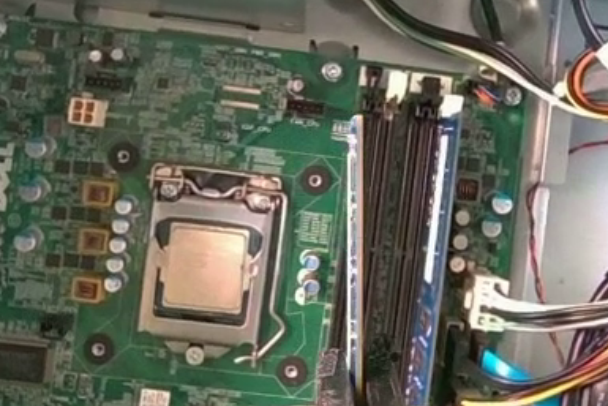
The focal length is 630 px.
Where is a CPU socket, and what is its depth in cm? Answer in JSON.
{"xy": [218, 221], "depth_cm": 24.0}
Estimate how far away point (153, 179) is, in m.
0.241
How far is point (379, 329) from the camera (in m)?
0.232
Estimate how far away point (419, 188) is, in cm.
24.2
